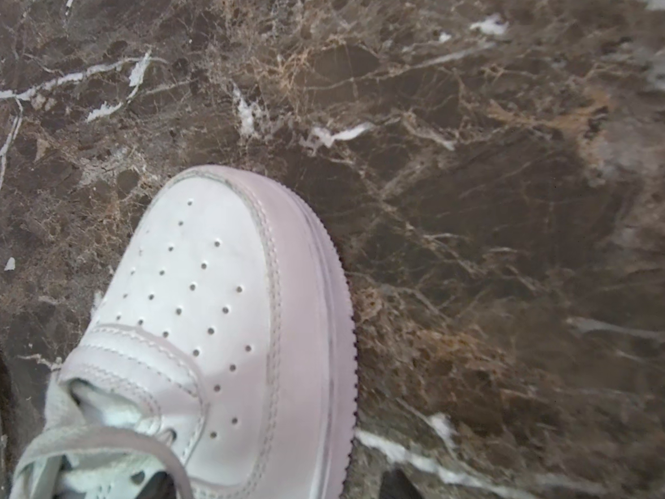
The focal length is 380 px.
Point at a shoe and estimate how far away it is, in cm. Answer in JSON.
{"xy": [204, 385], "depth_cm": 11.0}
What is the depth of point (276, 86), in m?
0.186
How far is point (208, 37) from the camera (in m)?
0.208
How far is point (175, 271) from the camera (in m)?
0.121
